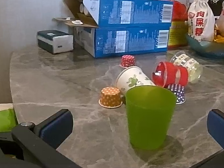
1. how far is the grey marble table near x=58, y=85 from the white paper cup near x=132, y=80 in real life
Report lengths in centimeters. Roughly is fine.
20 cm
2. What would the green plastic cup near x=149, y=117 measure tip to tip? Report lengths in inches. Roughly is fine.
4 in
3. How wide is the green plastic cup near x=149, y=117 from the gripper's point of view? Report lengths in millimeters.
65 mm
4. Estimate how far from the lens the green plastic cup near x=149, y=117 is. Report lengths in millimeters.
288 mm
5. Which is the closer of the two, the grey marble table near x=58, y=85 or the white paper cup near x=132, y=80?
The white paper cup
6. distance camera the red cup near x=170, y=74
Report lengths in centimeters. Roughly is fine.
48 cm
